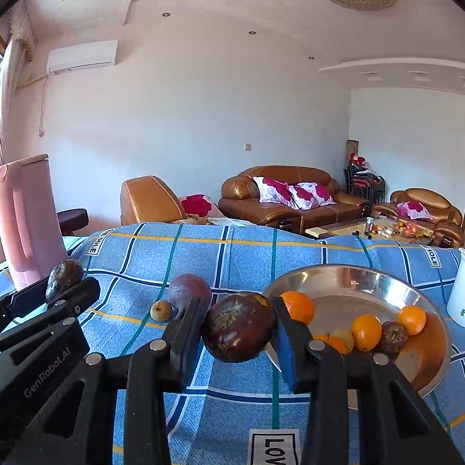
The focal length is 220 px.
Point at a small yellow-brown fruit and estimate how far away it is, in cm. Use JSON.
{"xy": [161, 310], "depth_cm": 23.8}
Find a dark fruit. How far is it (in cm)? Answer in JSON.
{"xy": [392, 336], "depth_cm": 17.5}
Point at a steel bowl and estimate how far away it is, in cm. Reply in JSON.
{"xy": [351, 283], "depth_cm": 28.7}
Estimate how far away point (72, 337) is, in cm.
7.2
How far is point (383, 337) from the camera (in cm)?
18.3
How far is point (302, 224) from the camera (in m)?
2.183
